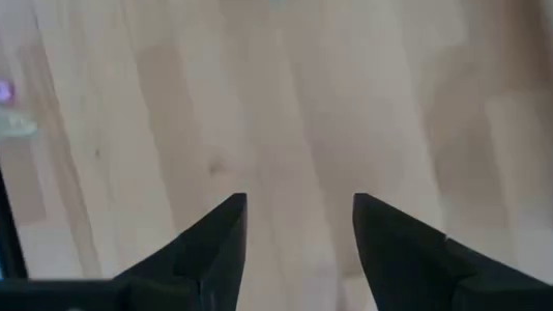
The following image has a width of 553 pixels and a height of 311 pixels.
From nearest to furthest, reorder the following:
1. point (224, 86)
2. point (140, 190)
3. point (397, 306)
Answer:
point (397, 306) → point (224, 86) → point (140, 190)

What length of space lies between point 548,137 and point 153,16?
1.133 feet

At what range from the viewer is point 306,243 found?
30.0 centimetres

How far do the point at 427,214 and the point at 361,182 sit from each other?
0.058m

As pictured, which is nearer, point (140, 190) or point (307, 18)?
point (307, 18)

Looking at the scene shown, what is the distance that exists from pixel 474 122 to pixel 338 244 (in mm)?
148

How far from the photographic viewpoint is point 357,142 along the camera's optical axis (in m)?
0.282

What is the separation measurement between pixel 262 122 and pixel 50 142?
0.228m

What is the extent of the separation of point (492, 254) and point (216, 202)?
0.235m

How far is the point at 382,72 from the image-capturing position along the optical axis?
0.896 feet

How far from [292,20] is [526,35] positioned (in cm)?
17.9

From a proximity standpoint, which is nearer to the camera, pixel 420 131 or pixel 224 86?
pixel 420 131

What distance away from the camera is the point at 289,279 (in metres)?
0.306

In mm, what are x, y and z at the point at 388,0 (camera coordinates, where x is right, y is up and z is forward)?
(90, 125, 267)

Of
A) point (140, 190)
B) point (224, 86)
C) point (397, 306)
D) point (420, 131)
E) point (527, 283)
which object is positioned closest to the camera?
point (527, 283)

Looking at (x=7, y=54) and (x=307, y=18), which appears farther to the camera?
(x=7, y=54)

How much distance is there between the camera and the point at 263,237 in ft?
1.005

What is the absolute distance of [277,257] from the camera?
306 mm

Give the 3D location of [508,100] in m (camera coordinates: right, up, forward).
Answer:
(0.179, 0.043, 0.259)

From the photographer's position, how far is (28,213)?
35.3 centimetres

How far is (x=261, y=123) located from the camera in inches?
11.64

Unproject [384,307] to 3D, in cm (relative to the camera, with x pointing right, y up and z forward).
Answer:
(2.6, -3.7, 8.2)

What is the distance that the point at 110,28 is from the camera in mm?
313
